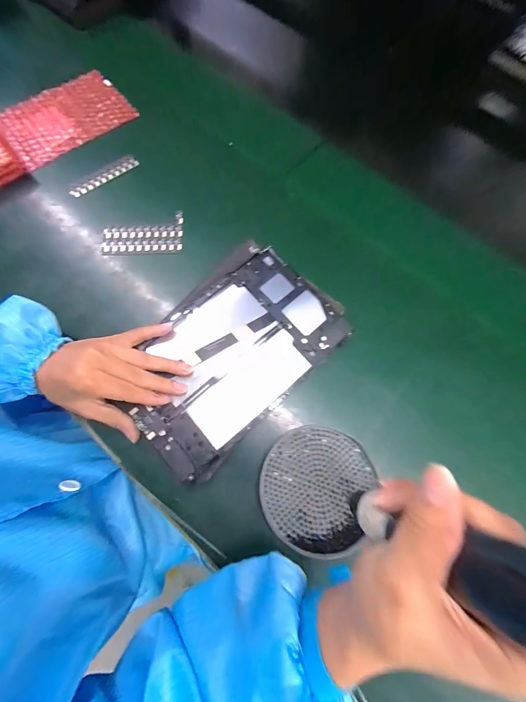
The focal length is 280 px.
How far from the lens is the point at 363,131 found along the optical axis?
2.813 feet

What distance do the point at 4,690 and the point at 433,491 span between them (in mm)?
284

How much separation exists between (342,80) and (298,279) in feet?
2.50

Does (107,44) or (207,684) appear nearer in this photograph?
(207,684)

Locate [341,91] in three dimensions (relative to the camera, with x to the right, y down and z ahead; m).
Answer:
(0.213, -0.699, 0.755)

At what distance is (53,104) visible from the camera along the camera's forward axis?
40.6 cm

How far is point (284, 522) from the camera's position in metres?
0.27

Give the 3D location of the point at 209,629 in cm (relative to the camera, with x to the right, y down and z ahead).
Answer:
(-4.2, 21.8, 22.2)

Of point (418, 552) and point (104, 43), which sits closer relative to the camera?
point (418, 552)

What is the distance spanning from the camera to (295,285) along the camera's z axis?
33.0cm

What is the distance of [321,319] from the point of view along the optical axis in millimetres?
319

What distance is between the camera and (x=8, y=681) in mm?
181

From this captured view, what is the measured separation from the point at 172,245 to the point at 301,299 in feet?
0.58

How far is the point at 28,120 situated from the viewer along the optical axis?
1.301 ft

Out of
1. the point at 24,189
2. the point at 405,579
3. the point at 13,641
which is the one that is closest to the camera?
the point at 405,579

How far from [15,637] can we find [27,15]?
900 mm

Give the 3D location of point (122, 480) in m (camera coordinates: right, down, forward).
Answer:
(-0.187, 0.173, 0.377)

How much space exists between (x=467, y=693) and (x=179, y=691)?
24.5 centimetres

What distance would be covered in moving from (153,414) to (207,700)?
212 millimetres

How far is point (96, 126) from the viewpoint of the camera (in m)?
0.40

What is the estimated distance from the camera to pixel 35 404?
423 mm

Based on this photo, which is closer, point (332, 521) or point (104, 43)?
point (332, 521)

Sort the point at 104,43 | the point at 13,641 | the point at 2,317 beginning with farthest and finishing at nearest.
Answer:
the point at 104,43, the point at 2,317, the point at 13,641
